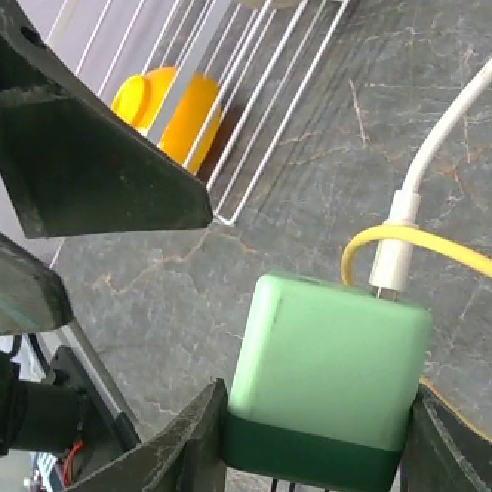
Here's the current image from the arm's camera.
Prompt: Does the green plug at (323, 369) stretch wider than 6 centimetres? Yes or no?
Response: no

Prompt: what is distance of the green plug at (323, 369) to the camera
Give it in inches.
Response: approximately 4.9 inches

